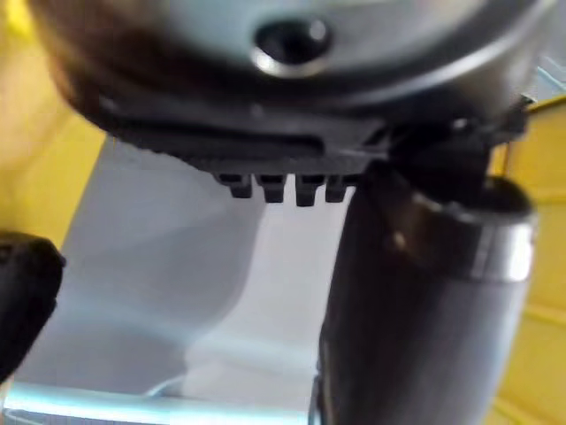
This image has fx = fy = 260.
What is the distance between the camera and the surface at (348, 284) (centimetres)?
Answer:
approximately 6.0cm
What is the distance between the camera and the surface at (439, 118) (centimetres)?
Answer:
approximately 4.6cm
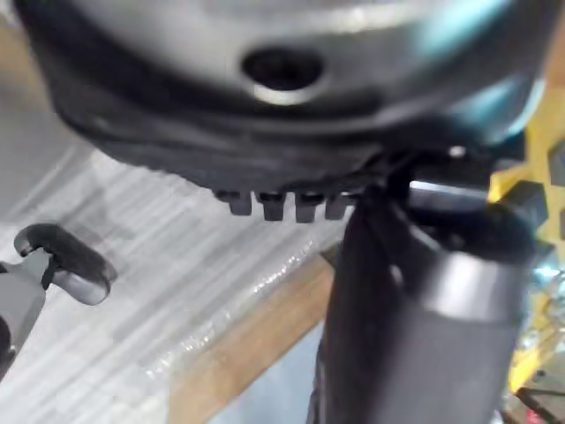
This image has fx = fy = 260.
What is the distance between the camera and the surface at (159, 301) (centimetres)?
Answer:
approximately 70.1cm
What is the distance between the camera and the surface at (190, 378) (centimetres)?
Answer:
approximately 71.3cm
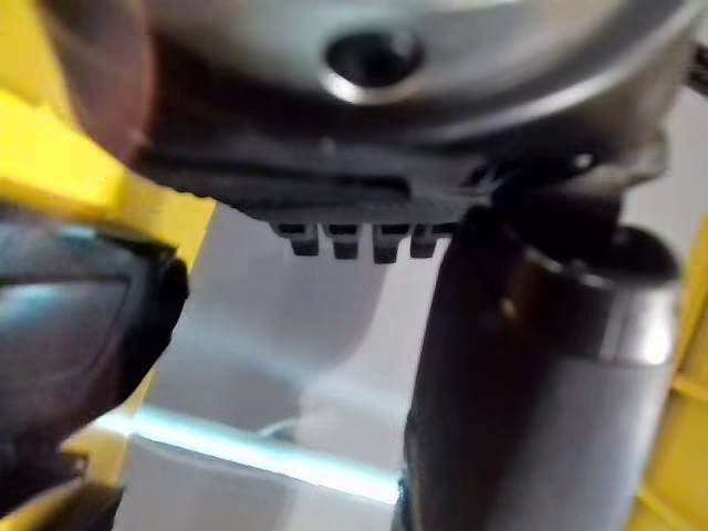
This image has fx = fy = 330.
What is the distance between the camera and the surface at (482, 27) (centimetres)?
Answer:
approximately 4.0cm
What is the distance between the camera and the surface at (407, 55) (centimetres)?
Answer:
approximately 4.3cm
